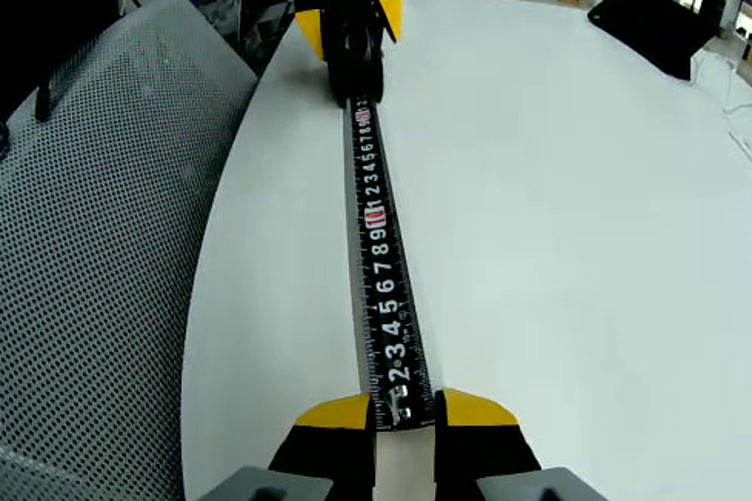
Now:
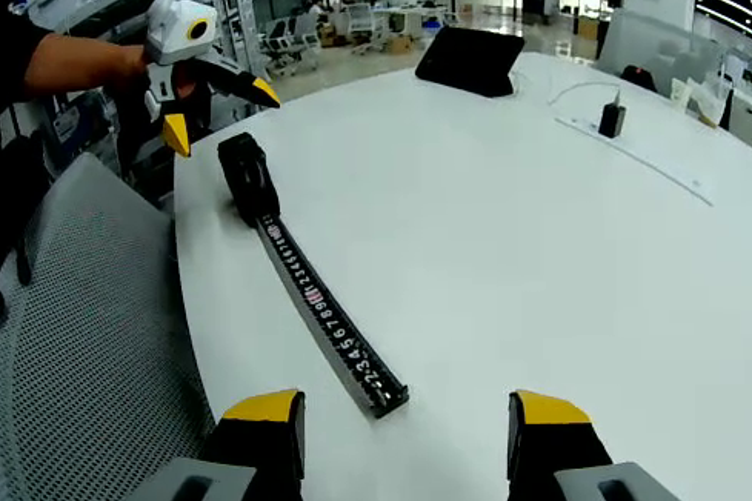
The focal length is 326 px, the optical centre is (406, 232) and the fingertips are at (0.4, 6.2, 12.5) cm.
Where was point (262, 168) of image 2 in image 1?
[371, 37]
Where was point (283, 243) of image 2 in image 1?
[367, 133]
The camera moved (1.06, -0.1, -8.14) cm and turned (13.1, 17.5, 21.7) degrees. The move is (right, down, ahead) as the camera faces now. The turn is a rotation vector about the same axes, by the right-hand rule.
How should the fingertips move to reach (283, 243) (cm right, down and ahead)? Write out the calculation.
Match in image 1: (367, 133)
Lens distortion: too large to triangulate
Depth by eye ≈ 27.8 cm
Right of the camera ≈ -11.0 cm
Down from the camera ≈ 1.0 cm
From the fingertips = (right, down, depth) − fingertips = (-11.0, 1.0, 27.8) − (0.4, 6.2, 12.5) = (-11.4, -5.2, 15.3) cm
Between the fingers? no
